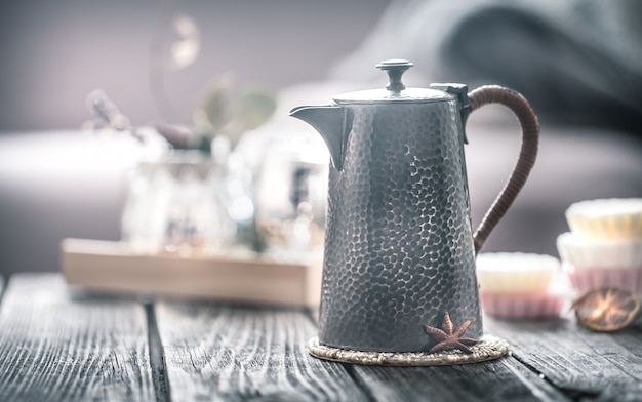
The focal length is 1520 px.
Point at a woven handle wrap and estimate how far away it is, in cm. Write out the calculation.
Location: (523, 157)
Edge pixels: (478, 251), (513, 91)
Span in pixels = √((513 − 478)² + (251 − 91)²) = 164 px
Real span ≈ 11.8 cm
Distance = focal length × real span ÷ span in pixels = 1520 × 11.8 ÷ 164 = 109.4 cm
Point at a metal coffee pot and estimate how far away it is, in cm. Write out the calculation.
Location: (405, 211)
Edge pixels: (380, 351), (411, 64)
Span in pixels = √((411 − 380)² + (351 − 64)²) = 289 px
Real span ≈ 19.8 cm
Distance = focal length × real span ÷ span in pixels = 1520 × 19.8 ÷ 289 = 104.1 cm
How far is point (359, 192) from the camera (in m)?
1.047
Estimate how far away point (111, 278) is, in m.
1.446
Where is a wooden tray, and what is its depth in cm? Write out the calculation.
Location: (188, 274)
Edge pixels: (63, 262), (319, 288)
Span in pixels = √((319 − 63)² + (288 − 262)²) = 257 px
Real span ≈ 23.9 cm
Distance = focal length × real span ÷ span in pixels = 1520 × 23.9 ÷ 257 = 141.4 cm
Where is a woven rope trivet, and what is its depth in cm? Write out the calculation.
Location: (412, 358)
Edge pixels: (312, 354), (507, 352)
Span in pixels = √((507 − 312)² + (354 − 352)²) = 195 px
Real span ≈ 13.3 cm
Distance = focal length × real span ÷ span in pixels = 1520 × 13.3 ÷ 195 = 103.7 cm
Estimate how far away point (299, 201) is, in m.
1.435
